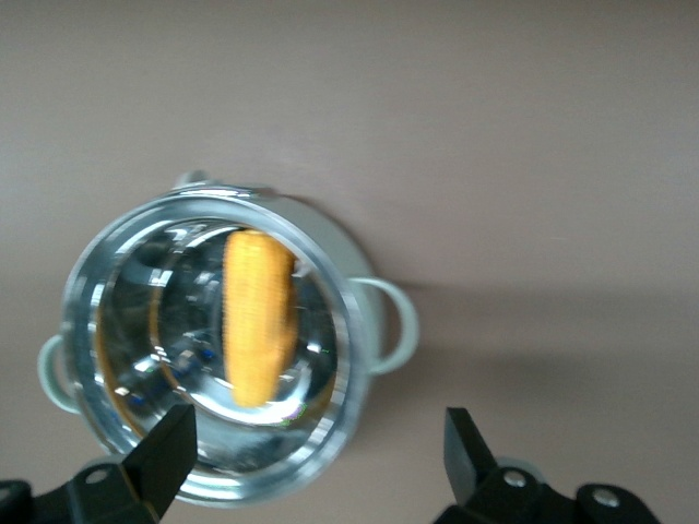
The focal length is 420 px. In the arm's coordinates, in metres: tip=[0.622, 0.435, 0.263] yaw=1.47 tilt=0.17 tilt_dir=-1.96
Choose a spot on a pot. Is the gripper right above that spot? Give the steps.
Pot: pixel (340, 359)
Going straight down, the gripper lands at: (365, 337)
Gap right in the image ≈ -0.017 m
Gap up in the image ≈ -0.016 m
Image right, in the arm's axes = (cos(yaw), sin(yaw)) = (cos(1.47), sin(1.47)) = (0.101, 0.995)
Image up, in the arm's axes = (-sin(yaw), cos(yaw)) = (-0.995, 0.101)
Move = gap right × image right + gap up × image up = -0.017 × (0.101, 0.995) + (-0.016) × (-0.995, 0.101) = (0.014, -0.019) m
New position = tip + move = (0.622, 0.435) + (0.014, -0.019) = (0.636, 0.416) m
Distance to move = √(0.014² + (-0.019)²) = 0.024 m
Lined up (within 0.02 m)? 0.024 ≥ 0.02, so no
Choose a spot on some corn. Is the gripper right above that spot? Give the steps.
Corn: pixel (261, 318)
Going straight down, the gripper lands at: (365, 337)
Gap right in the image ≈ -0.094 m
Gap up in the image ≈ 0.002 m
Image right, in the arm's axes = (cos(yaw), sin(yaw)) = (cos(1.47), sin(1.47)) = (0.101, 0.995)
Image up, in the arm's axes = (-sin(yaw), cos(yaw)) = (-0.995, 0.101)
Move = gap right × image right + gap up × image up = -0.094 × (0.101, 0.995) + 0.002 × (-0.995, 0.101) = (-0.011, -0.093) m
New position = tip + move = (0.622, 0.435) + (-0.011, -0.093) = (0.611, 0.342) m
Distance to move = √((-0.011)² + (-0.093)²) = 0.094 m
Lined up (within 0.02 m)? 0.094 ≥ 0.02, so no
